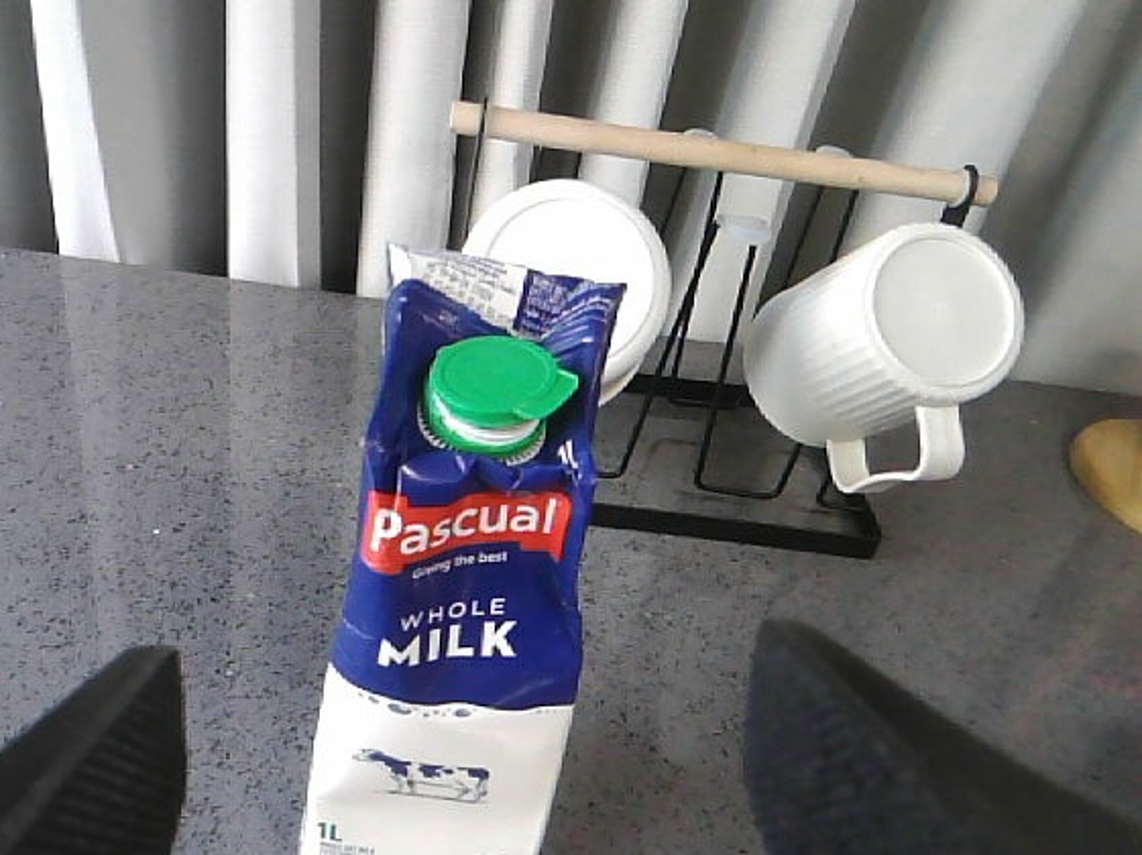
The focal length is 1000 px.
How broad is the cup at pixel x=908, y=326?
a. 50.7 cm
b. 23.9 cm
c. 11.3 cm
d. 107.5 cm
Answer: c
